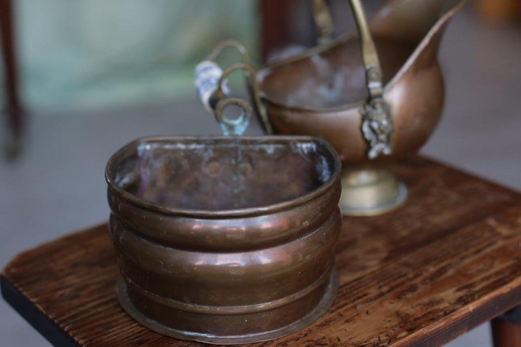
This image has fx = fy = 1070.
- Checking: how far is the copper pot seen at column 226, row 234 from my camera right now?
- approx. 0.875 m
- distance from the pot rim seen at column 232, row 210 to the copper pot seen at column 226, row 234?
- approx. 0.020 m
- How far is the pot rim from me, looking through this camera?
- approx. 0.872 m
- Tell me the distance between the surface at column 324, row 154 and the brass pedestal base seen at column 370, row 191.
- approx. 0.173 m
